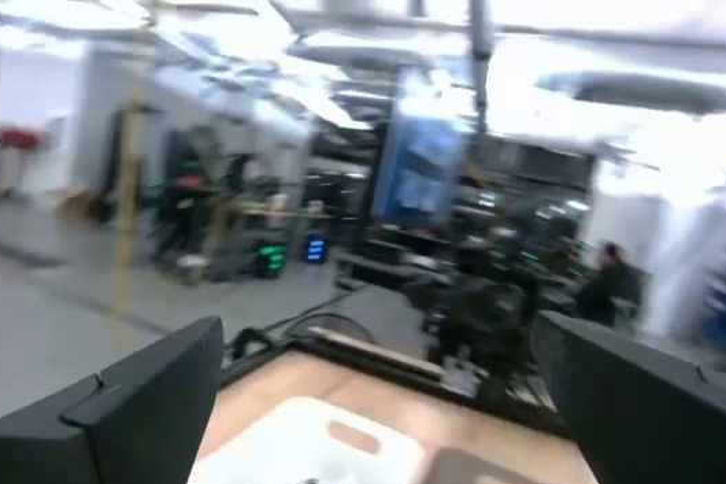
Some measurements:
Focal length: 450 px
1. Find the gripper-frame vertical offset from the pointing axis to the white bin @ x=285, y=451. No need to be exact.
down 27 centimetres
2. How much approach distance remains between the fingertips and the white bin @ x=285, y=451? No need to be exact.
24 centimetres
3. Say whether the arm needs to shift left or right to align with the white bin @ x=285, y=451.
left
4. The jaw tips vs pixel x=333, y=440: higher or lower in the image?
higher
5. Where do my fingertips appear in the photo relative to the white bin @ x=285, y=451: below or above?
above
